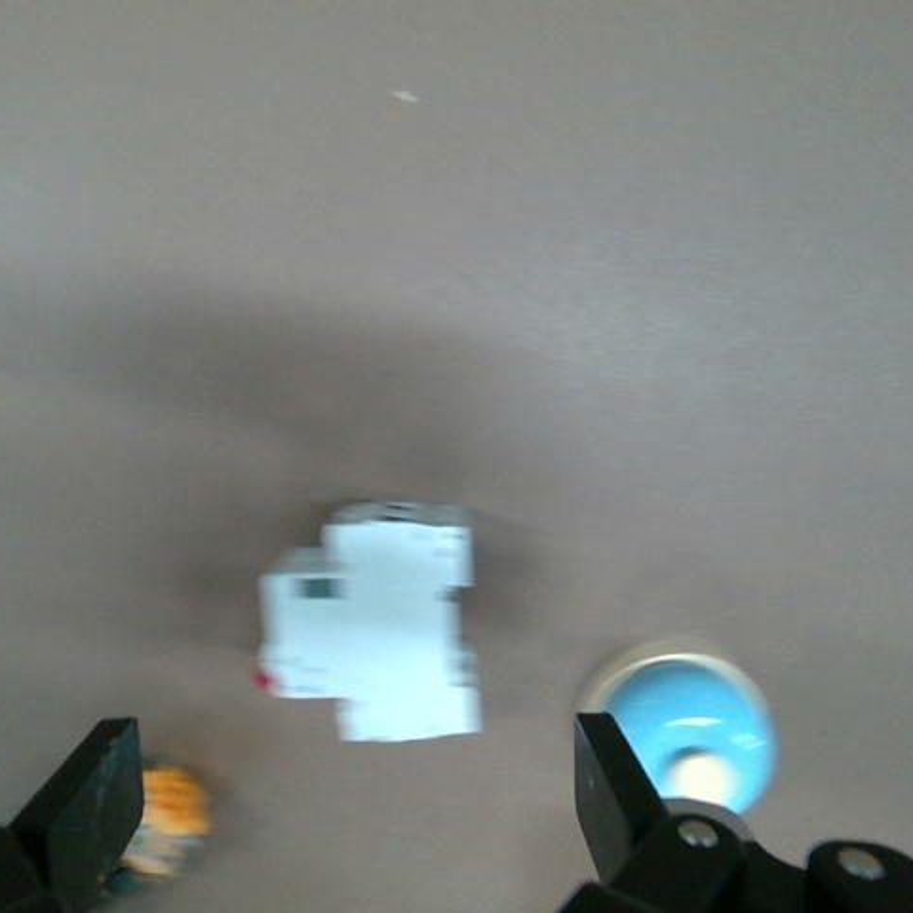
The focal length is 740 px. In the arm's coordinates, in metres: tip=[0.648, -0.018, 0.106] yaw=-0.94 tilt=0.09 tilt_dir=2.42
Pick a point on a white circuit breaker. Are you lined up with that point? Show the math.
White circuit breaker: at (375, 624)
Spot straight below the gripper: (392, 605)
Offset right in the picture ~ -0.005 m
Offset up in the picture ~ -0.006 m
Picture right, in the arm's axes = (cos(yaw), sin(yaw)) = (cos(-0.94), sin(-0.94)) = (0.590, -0.808)
Picture up, in the arm's axes = (-sin(yaw), cos(yaw)) = (0.808, 0.590)
Move = offset right * picture right + offset up * picture up = -0.005 * (0.590, -0.808) + (-0.006) * (0.808, 0.590) = (-0.008, 0.001) m
Target = tip + move = (0.648, -0.018) + (-0.008, 0.001) = (0.640, -0.017) m
Length of the move = sqrt((-0.008)**2 + 0.001**2) = 0.008 m
Lined up (within 0.02 m)? 0.008 < 0.02, so yes
